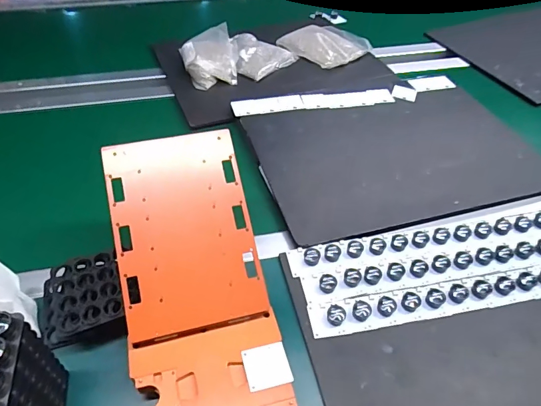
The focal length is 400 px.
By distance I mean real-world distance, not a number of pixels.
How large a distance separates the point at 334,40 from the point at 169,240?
69.5 cm

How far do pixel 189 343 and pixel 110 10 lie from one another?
3.529 ft

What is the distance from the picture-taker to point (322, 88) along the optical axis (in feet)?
2.751

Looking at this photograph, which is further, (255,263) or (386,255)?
(386,255)

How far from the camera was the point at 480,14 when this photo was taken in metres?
1.168

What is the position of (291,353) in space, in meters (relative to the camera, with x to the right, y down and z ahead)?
(0.024, 0.180, 0.481)

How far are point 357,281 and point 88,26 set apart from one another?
42.20 inches

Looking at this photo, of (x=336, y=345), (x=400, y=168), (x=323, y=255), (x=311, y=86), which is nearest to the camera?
(x=336, y=345)

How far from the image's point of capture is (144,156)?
48.8 cm

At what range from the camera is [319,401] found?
44.8 cm

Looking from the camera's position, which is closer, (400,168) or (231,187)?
(231,187)

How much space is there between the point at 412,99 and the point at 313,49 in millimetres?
260

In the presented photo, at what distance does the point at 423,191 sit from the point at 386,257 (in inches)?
6.01

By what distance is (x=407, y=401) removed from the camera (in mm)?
442

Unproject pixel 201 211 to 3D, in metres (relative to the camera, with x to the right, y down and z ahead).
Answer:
(-0.084, 0.011, 0.482)

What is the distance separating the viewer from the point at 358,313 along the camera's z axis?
506 millimetres

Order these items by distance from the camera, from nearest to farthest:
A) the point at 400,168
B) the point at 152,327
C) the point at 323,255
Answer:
the point at 152,327 → the point at 323,255 → the point at 400,168

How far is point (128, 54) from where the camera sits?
1.197 meters

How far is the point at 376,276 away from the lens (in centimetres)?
54.0

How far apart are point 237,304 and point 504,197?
1.527 feet

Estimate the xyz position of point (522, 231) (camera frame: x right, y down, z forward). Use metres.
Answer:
(0.375, 0.043, 0.617)

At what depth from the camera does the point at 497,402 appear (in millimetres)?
450

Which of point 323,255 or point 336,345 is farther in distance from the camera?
point 323,255
